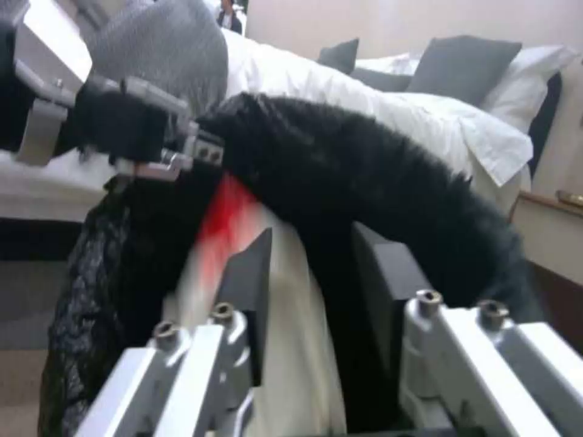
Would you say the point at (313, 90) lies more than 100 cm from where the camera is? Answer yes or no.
No

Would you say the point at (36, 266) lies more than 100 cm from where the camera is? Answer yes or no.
No

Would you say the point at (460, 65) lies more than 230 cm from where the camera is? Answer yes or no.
No

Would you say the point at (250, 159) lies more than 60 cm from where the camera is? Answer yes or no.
No

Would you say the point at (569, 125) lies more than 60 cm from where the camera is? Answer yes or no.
Yes

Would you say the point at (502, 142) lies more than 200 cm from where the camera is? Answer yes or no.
No

